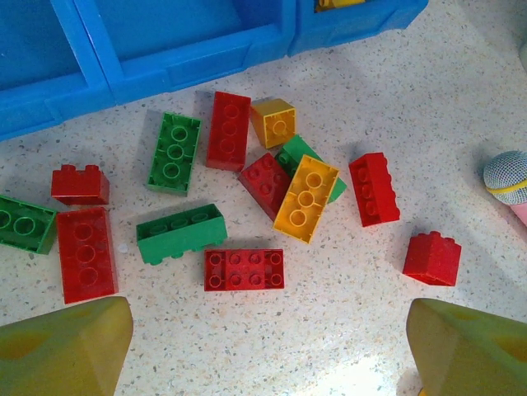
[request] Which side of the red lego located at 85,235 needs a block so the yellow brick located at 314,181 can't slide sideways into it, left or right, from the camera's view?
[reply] right
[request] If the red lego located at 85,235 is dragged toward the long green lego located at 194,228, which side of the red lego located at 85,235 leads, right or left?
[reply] right
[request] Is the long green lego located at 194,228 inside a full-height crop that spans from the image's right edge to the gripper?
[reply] no
